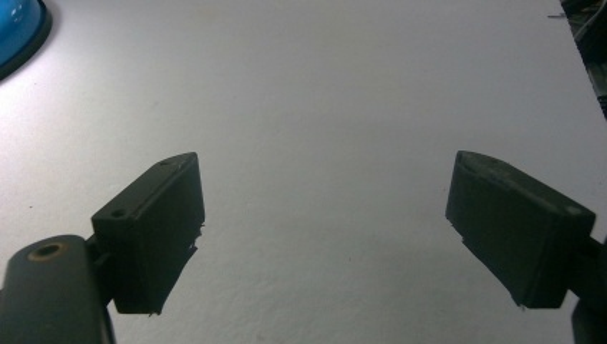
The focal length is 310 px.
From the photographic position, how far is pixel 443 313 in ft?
0.376

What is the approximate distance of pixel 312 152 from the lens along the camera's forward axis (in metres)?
0.159

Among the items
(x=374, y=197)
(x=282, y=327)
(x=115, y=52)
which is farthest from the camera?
(x=115, y=52)

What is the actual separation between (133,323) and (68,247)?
0.074 m

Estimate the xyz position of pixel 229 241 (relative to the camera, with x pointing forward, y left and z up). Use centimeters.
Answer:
(13.6, 3.2, -3.1)

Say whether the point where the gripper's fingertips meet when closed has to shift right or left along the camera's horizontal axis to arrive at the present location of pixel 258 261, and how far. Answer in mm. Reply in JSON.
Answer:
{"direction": "left", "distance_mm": 28}

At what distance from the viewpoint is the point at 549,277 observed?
66 mm

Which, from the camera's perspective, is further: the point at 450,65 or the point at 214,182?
the point at 450,65

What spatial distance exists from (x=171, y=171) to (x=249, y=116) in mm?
98

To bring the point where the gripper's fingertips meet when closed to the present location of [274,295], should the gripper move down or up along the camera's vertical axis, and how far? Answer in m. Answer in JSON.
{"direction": "down", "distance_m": 0.043}

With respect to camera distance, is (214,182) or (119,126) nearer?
(214,182)

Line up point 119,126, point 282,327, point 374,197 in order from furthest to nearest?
point 119,126
point 374,197
point 282,327

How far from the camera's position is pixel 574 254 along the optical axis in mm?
64

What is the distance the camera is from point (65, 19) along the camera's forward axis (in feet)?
0.826

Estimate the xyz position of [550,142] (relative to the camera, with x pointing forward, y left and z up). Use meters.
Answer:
(0.150, -0.120, 0.014)

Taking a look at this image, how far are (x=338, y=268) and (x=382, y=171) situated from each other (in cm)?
5.2

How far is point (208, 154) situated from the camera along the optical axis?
164 mm

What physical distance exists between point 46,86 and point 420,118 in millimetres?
239

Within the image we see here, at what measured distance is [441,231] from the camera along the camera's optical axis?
0.131 m

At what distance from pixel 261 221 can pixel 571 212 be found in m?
0.108

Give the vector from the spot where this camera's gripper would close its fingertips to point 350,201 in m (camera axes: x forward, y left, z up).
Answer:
(0.030, -0.013, -0.007)

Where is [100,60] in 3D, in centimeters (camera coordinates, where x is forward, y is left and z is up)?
(21.7, 14.2, 7.8)

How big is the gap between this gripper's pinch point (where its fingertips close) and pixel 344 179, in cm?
3.8

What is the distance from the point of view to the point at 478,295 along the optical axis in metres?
0.117

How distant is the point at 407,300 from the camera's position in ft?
0.387

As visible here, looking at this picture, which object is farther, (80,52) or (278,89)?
(80,52)
